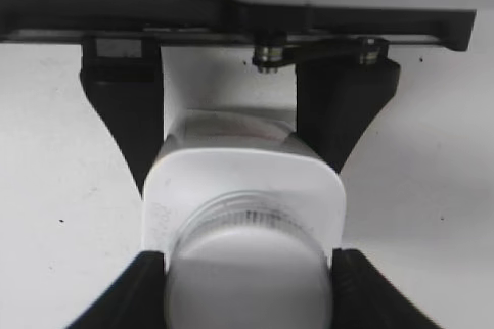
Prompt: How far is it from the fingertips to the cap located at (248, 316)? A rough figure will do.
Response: 0.01 metres

